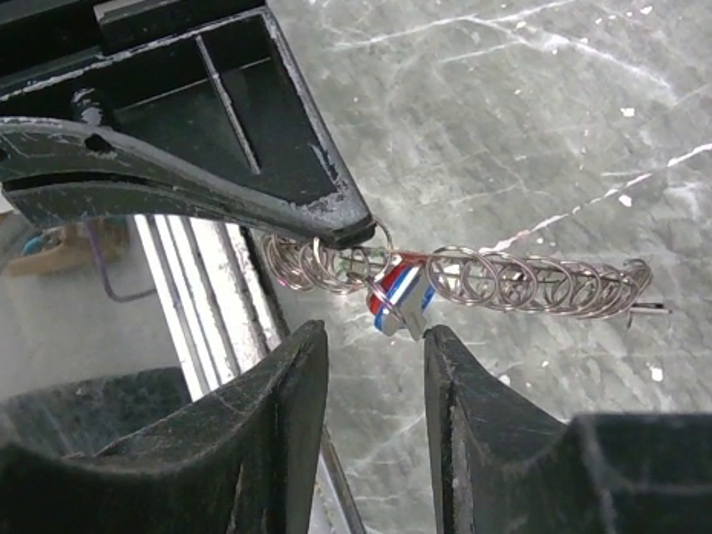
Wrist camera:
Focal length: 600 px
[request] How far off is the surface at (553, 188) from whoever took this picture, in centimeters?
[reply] About 39.6 centimeters
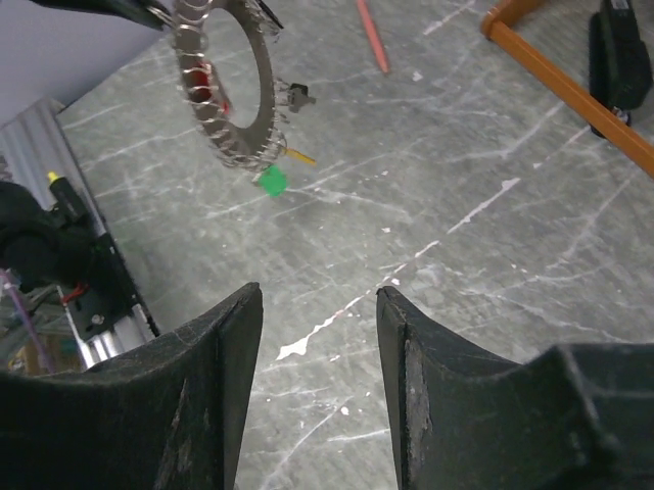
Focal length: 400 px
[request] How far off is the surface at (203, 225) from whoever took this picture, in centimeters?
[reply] About 50.0 centimeters
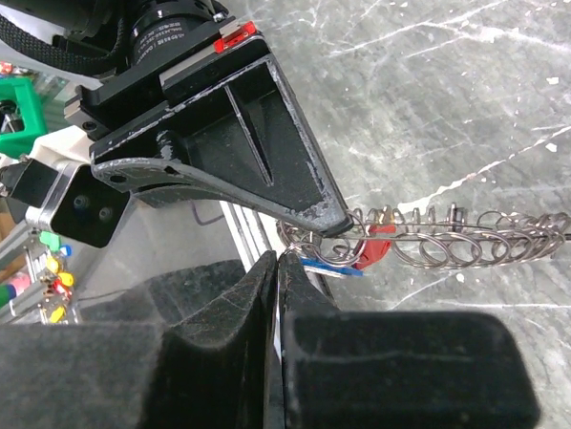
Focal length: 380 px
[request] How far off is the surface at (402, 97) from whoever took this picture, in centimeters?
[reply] About 38.9 centimeters
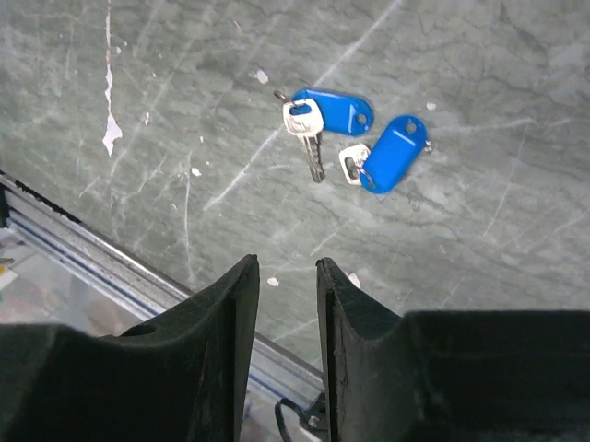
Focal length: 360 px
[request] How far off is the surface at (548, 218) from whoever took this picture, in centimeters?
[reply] About 19.0 centimeters
